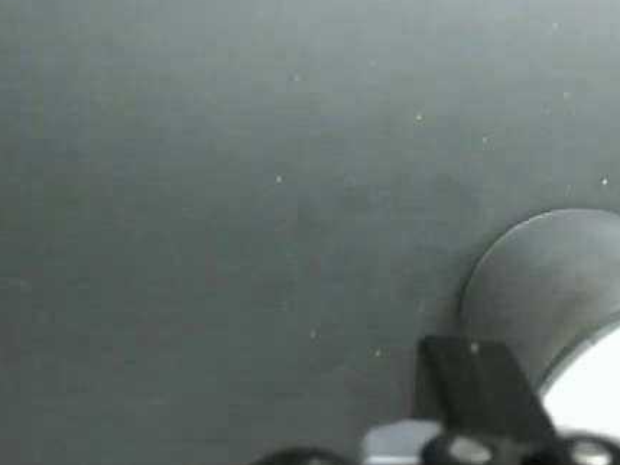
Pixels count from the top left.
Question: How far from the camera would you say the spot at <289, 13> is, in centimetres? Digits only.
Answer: 45.7

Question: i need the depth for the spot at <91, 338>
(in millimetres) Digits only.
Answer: 481

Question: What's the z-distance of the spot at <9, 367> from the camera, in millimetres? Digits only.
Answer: 487

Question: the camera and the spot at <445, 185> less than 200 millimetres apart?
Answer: No.

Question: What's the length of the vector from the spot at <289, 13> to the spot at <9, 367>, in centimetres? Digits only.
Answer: 20.6

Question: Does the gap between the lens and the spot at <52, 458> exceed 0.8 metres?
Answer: No.

